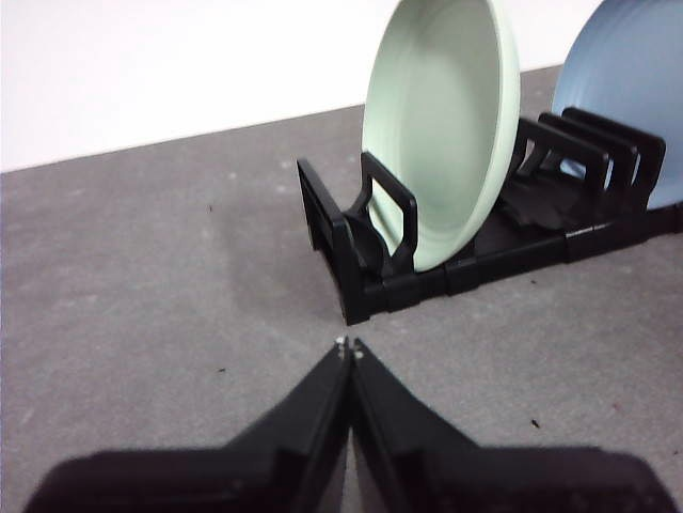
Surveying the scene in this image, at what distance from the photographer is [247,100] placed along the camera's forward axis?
75.0 centimetres

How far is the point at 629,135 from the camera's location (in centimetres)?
35.8

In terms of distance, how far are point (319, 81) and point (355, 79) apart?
0.060m

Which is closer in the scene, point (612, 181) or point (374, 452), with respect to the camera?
point (374, 452)

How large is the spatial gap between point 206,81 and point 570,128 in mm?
536

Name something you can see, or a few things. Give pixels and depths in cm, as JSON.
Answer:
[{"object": "green plate", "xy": [443, 129], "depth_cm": 34.8}]

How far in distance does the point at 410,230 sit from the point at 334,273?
0.213 feet

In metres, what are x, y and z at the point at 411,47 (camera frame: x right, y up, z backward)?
(0.047, 0.160, -0.371)

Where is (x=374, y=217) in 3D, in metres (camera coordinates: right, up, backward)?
(0.020, 0.033, -0.404)

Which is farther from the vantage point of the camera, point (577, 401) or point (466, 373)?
point (466, 373)

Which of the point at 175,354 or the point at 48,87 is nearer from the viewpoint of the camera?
the point at 175,354

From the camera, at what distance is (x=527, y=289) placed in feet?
1.110

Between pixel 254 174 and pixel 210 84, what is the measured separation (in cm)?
23.4

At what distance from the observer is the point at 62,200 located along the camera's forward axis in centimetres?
57.5

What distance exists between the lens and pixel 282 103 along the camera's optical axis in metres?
0.767

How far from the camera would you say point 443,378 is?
279 millimetres

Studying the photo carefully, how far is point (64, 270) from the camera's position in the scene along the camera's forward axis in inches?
16.96

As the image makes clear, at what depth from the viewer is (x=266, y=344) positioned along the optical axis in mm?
320
